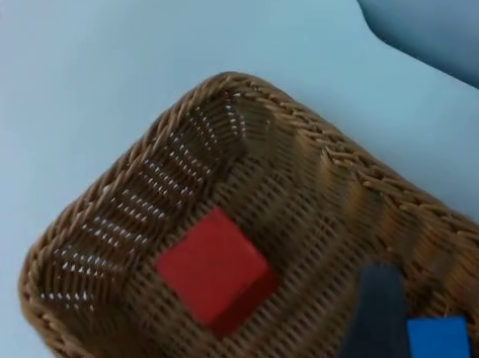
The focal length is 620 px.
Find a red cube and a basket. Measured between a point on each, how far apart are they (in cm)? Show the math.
Red cube: pixel (214, 268), depth ≈ 34.8 cm
Basket: pixel (301, 133), depth ≈ 38.2 cm
Difference in the image plane ≈ 9.0 cm
Depth difference = 38.2 - 34.8 = 3.4 cm
Straight-line distance = √(difference in the image plane² + depth difference²) = √(9.0² + 3.4²) = 9.6 cm
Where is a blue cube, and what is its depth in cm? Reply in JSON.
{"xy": [438, 342], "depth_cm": 31.7}
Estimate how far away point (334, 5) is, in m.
0.487
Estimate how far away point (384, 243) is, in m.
0.387
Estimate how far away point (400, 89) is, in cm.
45.0
